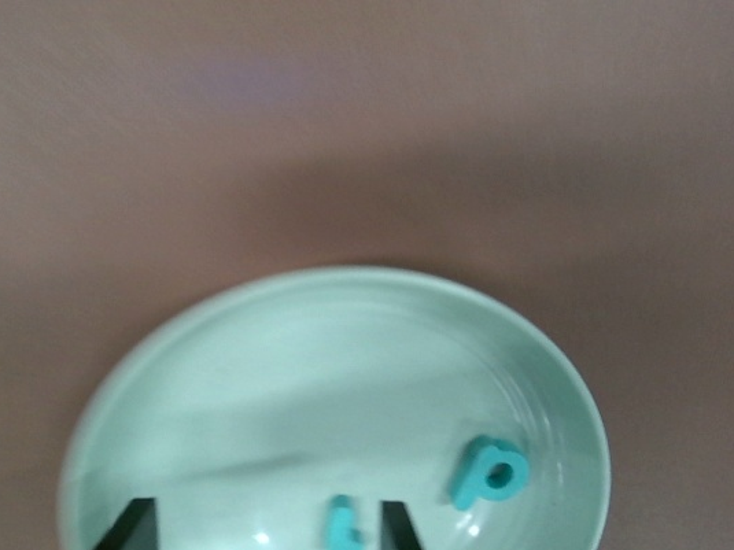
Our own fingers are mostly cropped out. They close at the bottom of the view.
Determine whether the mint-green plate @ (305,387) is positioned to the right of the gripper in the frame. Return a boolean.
true

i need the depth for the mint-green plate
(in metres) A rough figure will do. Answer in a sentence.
Relative to the camera, the mint-green plate sits at a depth of 0.20 m.

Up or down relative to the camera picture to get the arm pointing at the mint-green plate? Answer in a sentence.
For the fingers to point right at the mint-green plate, the wrist-cam view says move up.

